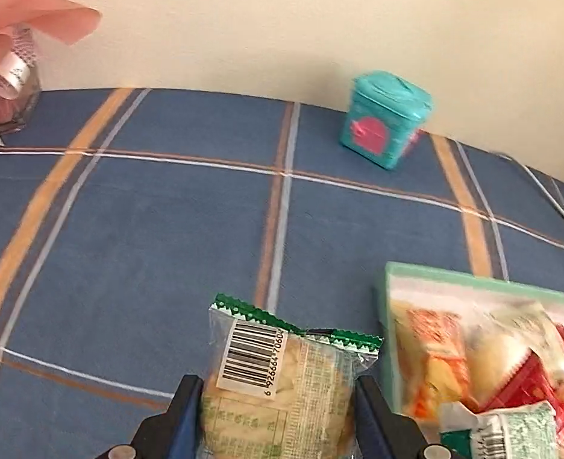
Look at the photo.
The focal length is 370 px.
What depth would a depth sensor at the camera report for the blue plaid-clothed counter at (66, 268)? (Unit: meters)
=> Somewhere near 0.263 metres.
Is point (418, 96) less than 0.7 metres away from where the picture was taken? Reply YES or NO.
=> YES
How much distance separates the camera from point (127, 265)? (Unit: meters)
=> 0.274 metres or so.
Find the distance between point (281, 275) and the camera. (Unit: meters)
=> I'd estimate 0.289 metres.
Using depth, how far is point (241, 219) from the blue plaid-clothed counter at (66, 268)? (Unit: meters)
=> Roughly 0.155 metres in a straight line.
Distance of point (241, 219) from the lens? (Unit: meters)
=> Roughly 0.319 metres.
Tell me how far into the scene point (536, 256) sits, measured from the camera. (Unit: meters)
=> 0.360 metres from the camera.
